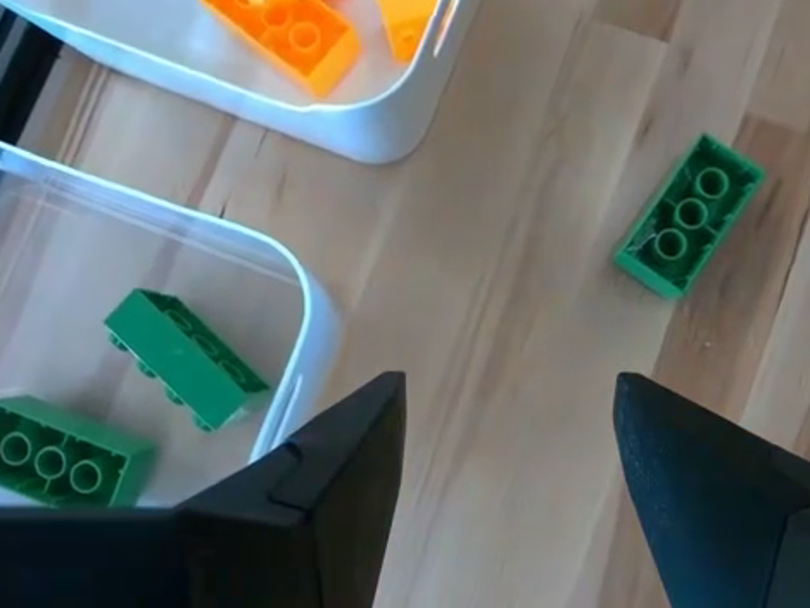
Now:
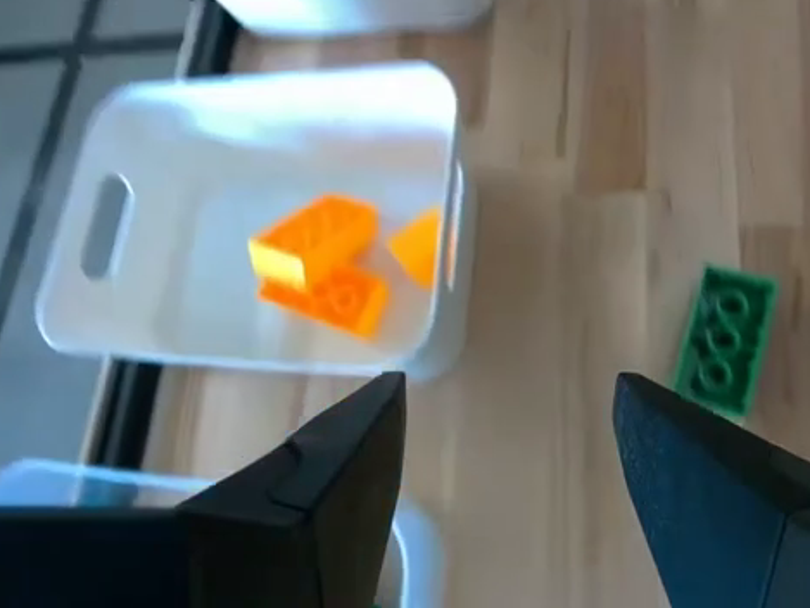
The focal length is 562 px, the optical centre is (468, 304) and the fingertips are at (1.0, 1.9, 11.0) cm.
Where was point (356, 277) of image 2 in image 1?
[325, 15]
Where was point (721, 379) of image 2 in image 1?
[673, 251]
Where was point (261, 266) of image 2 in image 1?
out of view
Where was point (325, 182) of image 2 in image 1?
out of view
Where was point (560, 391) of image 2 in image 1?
[510, 218]
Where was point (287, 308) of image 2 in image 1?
[232, 23]
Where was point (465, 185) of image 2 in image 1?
out of view
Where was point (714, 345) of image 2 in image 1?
[680, 216]
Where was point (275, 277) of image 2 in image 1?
out of view
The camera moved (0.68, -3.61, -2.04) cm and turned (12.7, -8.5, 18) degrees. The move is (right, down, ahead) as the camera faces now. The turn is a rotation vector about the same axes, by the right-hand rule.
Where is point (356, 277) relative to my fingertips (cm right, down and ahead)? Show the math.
In image 1: (325, 15)
Lens distortion: small
With the camera's turn undone = (325, 15) rotated by (-12.7, 8.5, -18) degrees = (362, 202)
Shift in y = 202 - 277 = -75 px
Pixels from centre = 202 - 304 = -102 px
Depth = (focal length · move down - pixels from centre · move ahead) / shift = (562 · (-3.61) - (-102) · (-2.04)) / (-75) = (-2028.82 - 208.08) / (-75) = -2236.9 / (-75) = 29.8 cm
Right of the camera = (x - centre x) · depth / focal length = (356 - 468) · 29.8 / 562 = -5.9 cm
Down from the camera = (y - centre y) · depth / focal length = (277 - 304) · 29.8 / 562 = -1.4 cm
From the fingertips = (right, down, depth) - fingertips = (-5.9, -1.4, 29.8) - (1.0, 1.9, 11.0) = (-6.9, -3.3, 18.8) cm
Is that point where the fingertips would close? no
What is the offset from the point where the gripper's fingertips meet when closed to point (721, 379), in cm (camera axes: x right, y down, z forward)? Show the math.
In image 1: (673, 251)
Lens distortion: small
With the camera's turn undone = (673, 251) rotated by (-12.7, 8.5, -18) degrees = (761, 297)
Shift in y = 297 - 379 = -82 px
Pixels from centre = 297 - 304 = -7 px
Depth = (focal length · move down - pixels from centre · move ahead) / shift = (562 · (-3.61) - (-7) · (-2.04)) / (-82) = (-2028.82 - 14.28) / (-82) = -2043.1 / (-82) = 24.9 cm
Right of the camera = (x - centre x) · depth / focal length = (721 - 468) · 24.9 / 562 = 11.2 cm
Down from the camera = (y - centre y) · depth / focal length = (379 - 304) · 24.9 / 562 = 3.3 cm
From the fingertips = (right, down, depth) - fingertips = (11.2, 3.3, 24.9) - (1.0, 1.9, 11.0) = (10.2, 1.4, 13.9) cm
Is that point where the fingertips would close? no
